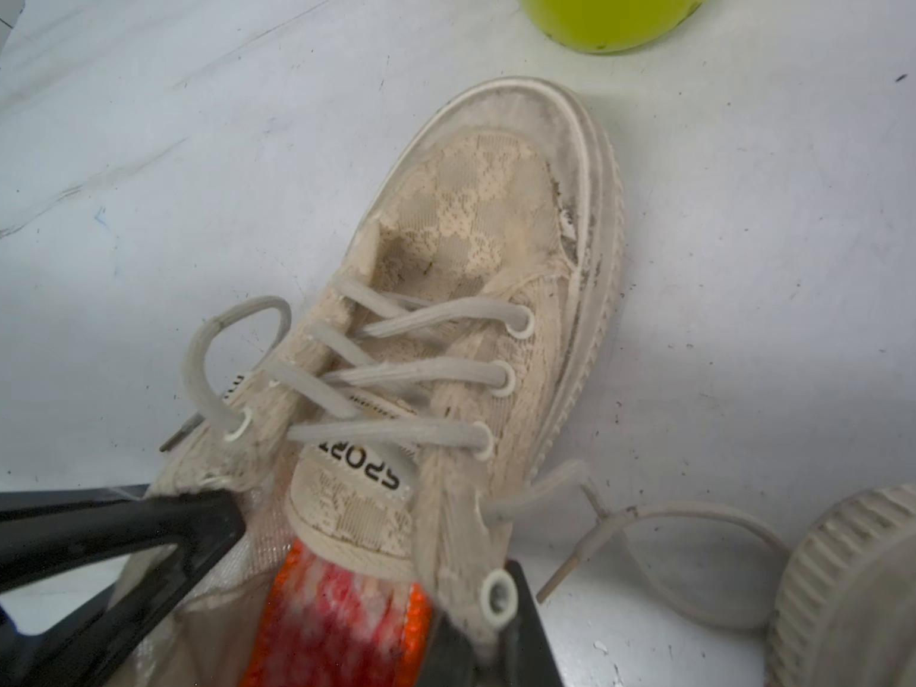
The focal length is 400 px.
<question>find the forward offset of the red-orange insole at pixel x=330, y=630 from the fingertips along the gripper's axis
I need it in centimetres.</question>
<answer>0.5</answer>
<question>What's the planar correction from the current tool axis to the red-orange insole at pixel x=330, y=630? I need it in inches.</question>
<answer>1.8 to the left / 1.0 down</answer>
